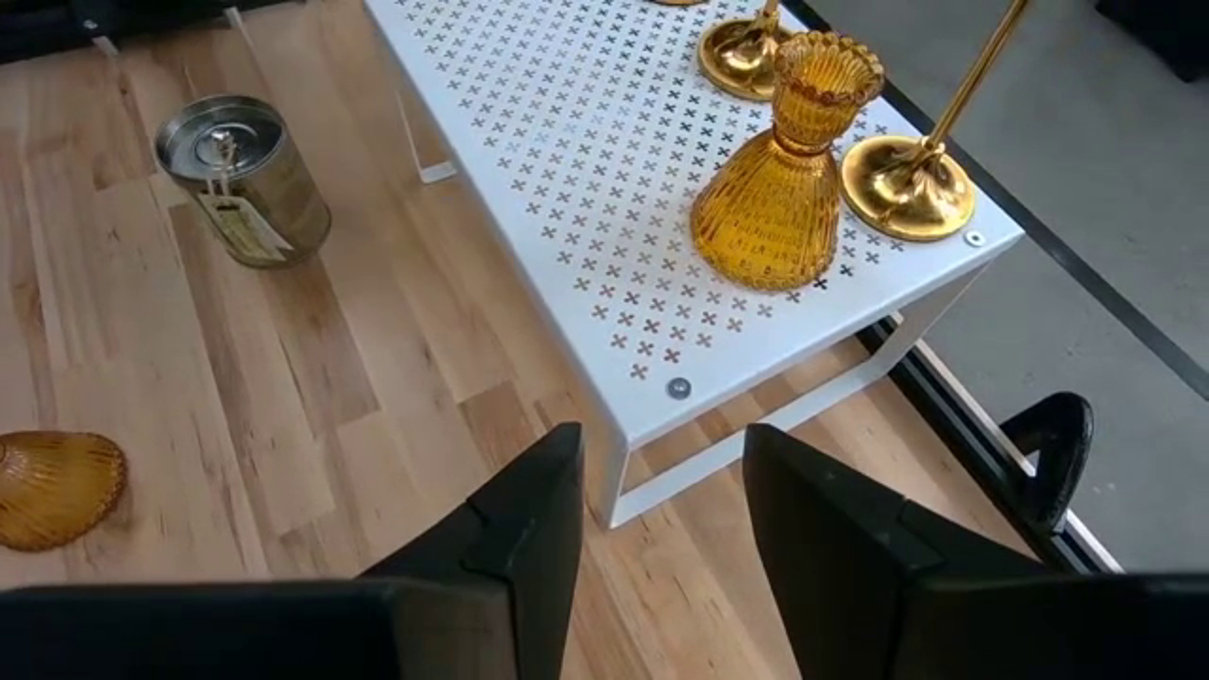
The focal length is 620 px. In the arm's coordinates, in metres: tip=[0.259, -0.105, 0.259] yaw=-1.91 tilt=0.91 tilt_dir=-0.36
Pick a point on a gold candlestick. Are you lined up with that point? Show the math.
Gold candlestick: at (909, 189)
Where the gripper would land if lowered vertically: (623, 634)
Offset right in the picture ≈ 0.131 m
Offset up in the picture ≈ 0.175 m
Picture right, in the arm's axes = (cos(yaw), sin(yaw)) = (cos(-1.91), sin(-1.91)) = (-0.333, -0.943)
Picture up, in the arm's axes = (-sin(yaw), cos(yaw)) = (0.943, -0.333)
Move = offset right × picture right + offset up × picture up = 0.131 × (-0.333, -0.943) + 0.175 × (0.943, -0.333) = (0.121, -0.182) m
New position = tip + move = (0.259, -0.105) + (0.121, -0.182) = (0.380, -0.287) m
Distance to move = √(0.121² + (-0.182)²) = 0.219 m
Lined up (within 0.02 m)? 0.219 ≥ 0.02, so no
